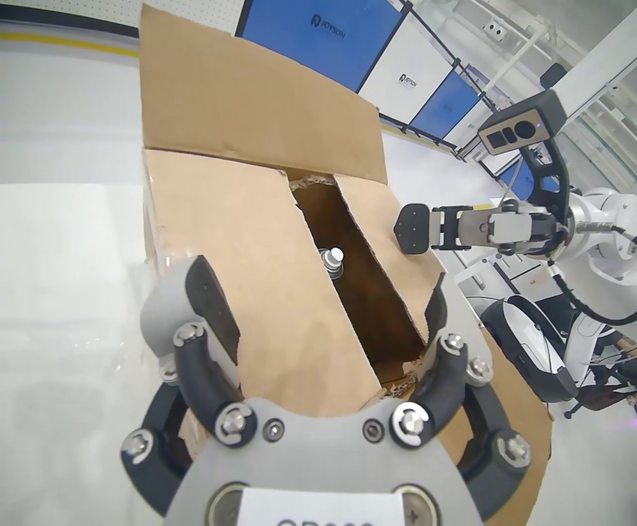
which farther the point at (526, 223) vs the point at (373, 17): The point at (373, 17)
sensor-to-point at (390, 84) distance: 2.7 meters
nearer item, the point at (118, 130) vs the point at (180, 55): The point at (180, 55)
